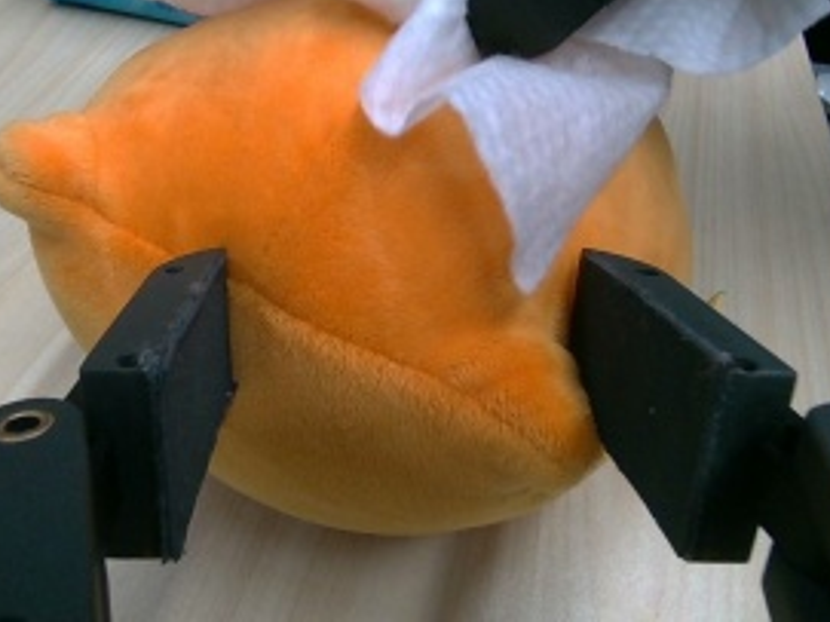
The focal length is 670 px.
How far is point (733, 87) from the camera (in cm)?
28.4
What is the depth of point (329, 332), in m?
0.088
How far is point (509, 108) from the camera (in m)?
0.093
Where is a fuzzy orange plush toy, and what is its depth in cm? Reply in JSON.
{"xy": [408, 430], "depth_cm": 8.5}
